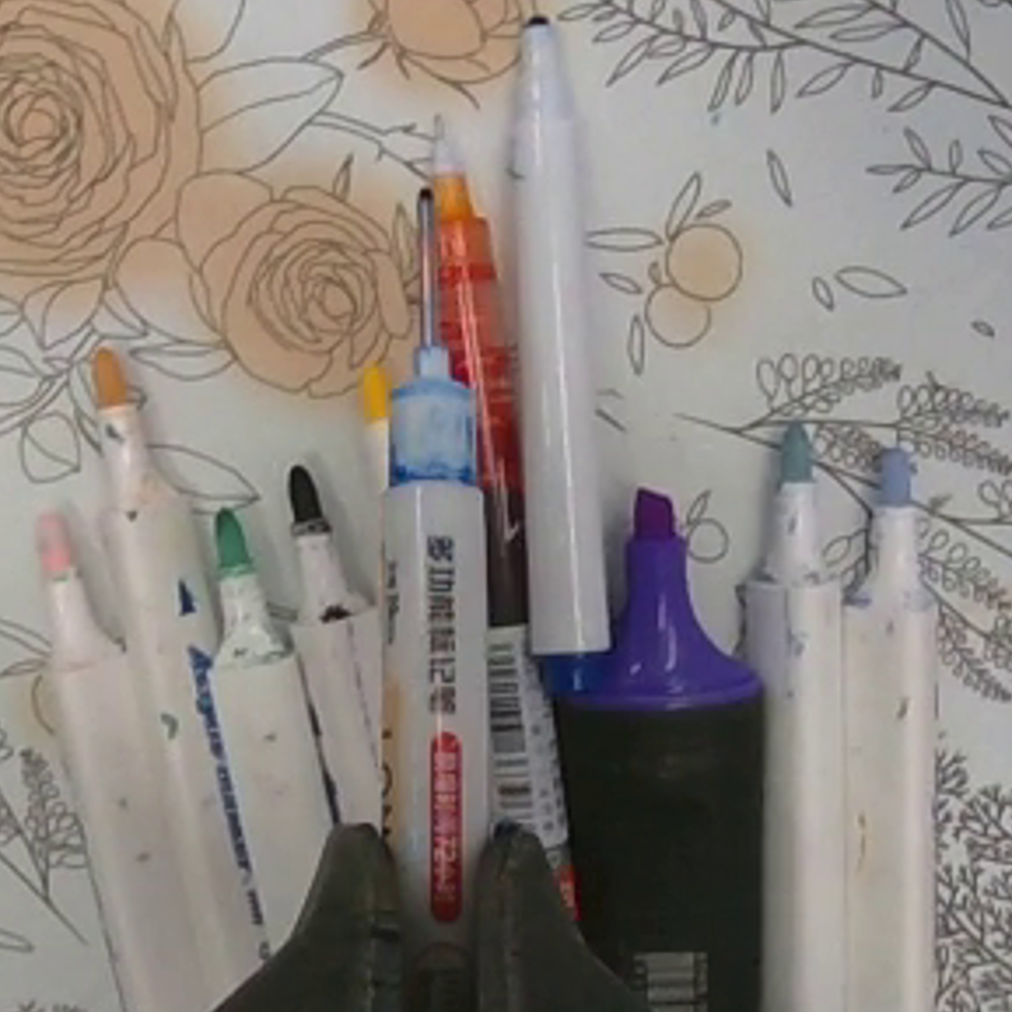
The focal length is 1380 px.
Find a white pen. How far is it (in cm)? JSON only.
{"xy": [544, 141], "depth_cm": 17.4}
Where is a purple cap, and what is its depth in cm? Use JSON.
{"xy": [660, 667], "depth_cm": 17.7}
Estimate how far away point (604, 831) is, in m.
0.18
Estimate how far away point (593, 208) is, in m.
0.18
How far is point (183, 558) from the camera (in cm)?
18.3
